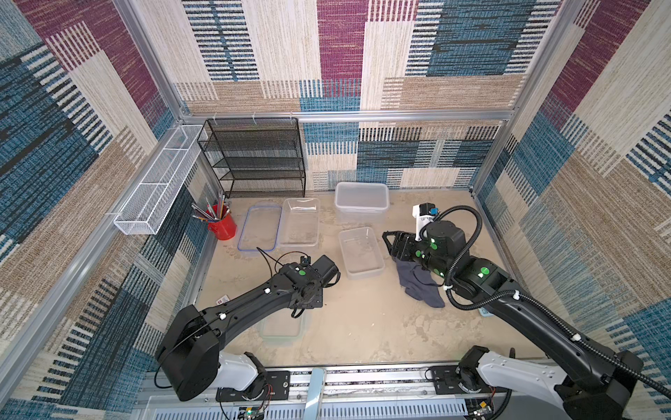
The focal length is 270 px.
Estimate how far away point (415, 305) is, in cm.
89.4
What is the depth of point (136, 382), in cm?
73.5
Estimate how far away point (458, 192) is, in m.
1.253
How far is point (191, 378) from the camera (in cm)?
40.6
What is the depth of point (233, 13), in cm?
72.1
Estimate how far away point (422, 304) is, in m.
0.882
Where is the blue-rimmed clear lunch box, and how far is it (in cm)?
(299, 220), 113.4 cm
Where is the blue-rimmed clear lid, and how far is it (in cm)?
(260, 228), 111.4 cm
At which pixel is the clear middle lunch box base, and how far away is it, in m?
(362, 256), 1.013 m
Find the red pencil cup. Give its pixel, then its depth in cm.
(224, 229), 103.0 cm
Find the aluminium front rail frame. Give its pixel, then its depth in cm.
(373, 391), 74.2 cm
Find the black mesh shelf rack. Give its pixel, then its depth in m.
(251, 156), 1.112 m
